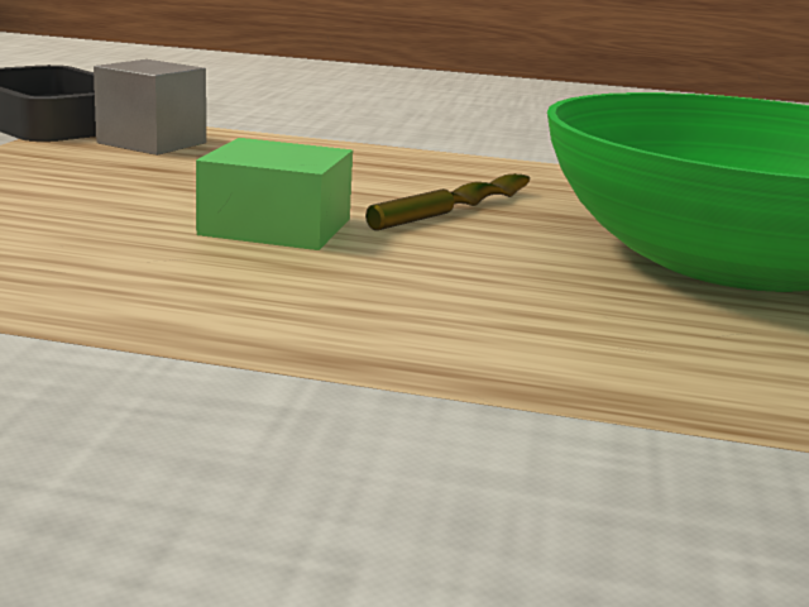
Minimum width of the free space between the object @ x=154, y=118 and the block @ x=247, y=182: 9.3 cm
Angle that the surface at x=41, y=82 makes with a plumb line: 0°
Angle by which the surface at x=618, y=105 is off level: 76°
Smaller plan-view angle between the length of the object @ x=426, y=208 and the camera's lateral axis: 48°
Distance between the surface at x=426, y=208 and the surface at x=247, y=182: 7.8 cm
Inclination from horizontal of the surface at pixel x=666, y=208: 65°
